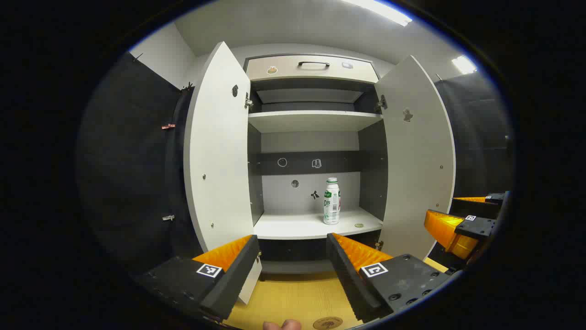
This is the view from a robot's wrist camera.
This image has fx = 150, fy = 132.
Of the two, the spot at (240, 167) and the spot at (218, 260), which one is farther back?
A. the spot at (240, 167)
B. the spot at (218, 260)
A. the spot at (240, 167)
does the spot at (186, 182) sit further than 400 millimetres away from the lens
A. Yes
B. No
B. No
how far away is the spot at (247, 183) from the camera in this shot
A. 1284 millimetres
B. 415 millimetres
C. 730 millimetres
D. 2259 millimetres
B. 415 millimetres
